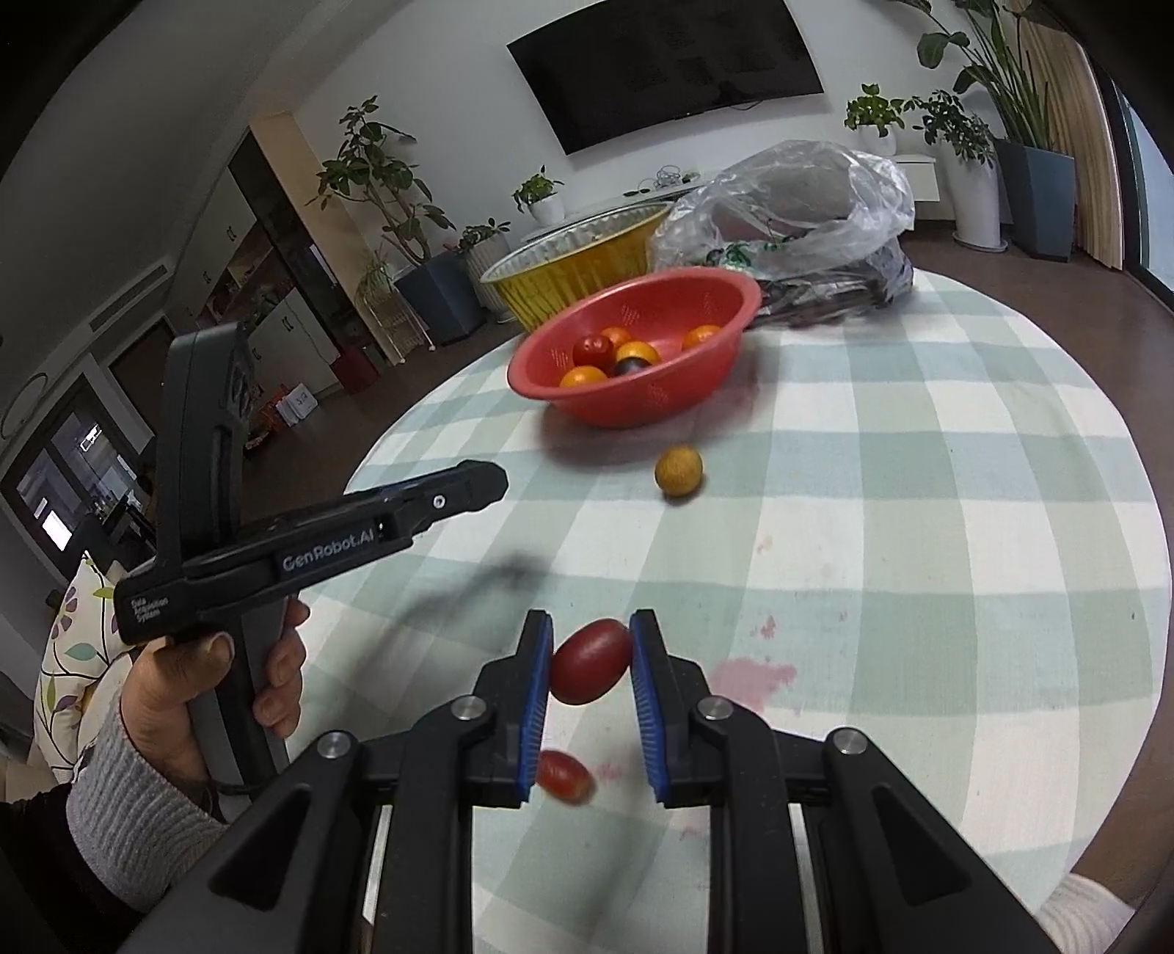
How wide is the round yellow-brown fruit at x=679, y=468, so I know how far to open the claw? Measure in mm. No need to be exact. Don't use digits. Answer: Twenty-six millimetres.
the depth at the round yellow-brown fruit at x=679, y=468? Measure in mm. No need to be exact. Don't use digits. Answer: Two hundred thirty-two millimetres.
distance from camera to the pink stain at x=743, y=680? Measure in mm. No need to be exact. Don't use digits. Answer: One hundred sixty-two millimetres.
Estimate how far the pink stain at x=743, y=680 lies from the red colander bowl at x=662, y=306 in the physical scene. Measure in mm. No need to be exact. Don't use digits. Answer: Three hundred twenty-five millimetres.
